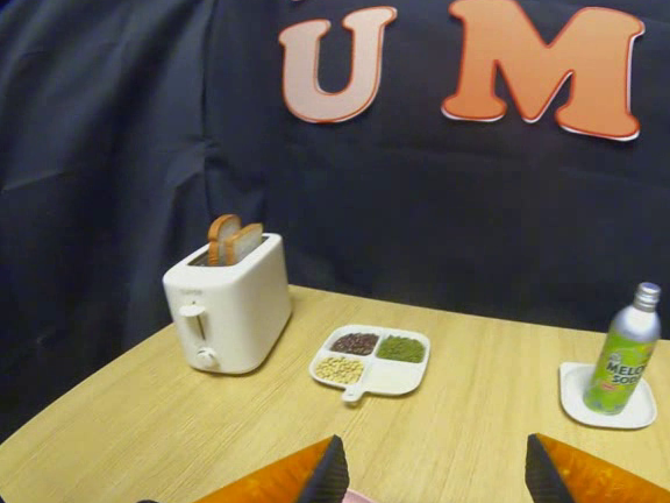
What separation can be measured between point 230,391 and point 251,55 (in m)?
0.90

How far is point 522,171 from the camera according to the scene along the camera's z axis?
0.64 metres

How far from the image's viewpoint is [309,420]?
17.44 inches

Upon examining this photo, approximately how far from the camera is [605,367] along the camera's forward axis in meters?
0.35

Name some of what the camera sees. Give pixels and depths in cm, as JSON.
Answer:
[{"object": "table", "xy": [440, 437], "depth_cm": 38.8}]

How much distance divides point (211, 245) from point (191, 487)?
0.37 m

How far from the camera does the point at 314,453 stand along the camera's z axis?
127mm

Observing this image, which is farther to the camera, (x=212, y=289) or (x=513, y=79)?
(x=513, y=79)

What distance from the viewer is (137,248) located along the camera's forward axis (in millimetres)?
961

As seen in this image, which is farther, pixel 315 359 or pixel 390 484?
pixel 315 359

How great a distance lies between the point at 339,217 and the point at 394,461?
25.64 inches

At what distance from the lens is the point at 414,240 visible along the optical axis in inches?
32.05

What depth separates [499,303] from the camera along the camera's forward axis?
0.75 meters

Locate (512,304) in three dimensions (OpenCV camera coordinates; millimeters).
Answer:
(372, 126, 735)

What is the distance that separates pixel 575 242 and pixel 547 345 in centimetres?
24.3

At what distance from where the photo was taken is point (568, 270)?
65.1 cm

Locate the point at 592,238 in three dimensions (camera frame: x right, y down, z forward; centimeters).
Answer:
(48.2, -4.1, 60.5)

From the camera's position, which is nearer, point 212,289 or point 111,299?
point 212,289
